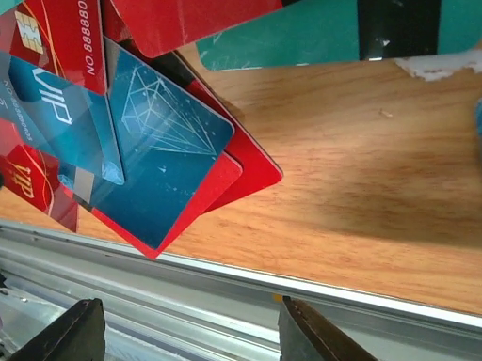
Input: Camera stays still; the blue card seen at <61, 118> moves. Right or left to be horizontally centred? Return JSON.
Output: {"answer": "right"}
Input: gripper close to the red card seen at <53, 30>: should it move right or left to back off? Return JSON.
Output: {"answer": "right"}
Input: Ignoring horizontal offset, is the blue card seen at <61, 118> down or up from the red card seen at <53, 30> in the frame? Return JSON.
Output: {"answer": "down"}
